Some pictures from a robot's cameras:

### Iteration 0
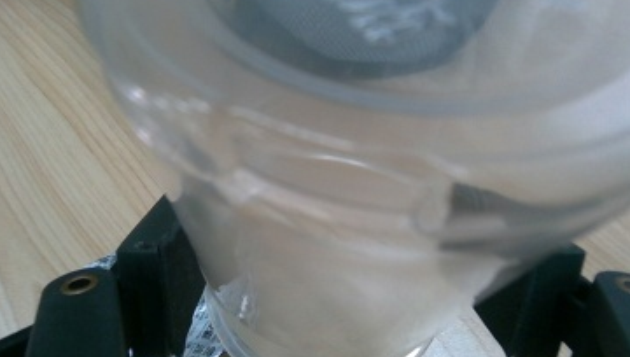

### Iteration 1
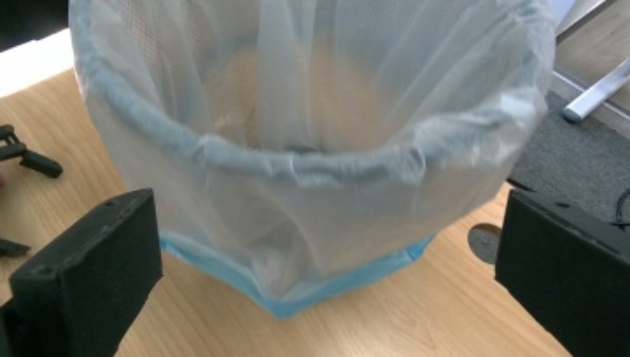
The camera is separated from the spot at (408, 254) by 284 millimetres.
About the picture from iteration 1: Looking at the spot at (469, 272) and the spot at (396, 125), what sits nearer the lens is the spot at (396, 125).
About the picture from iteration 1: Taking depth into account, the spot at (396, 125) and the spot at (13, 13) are 1350 millimetres apart.
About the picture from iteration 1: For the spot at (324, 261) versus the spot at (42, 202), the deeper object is the spot at (42, 202).
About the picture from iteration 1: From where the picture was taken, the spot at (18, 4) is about 1104 millimetres away.
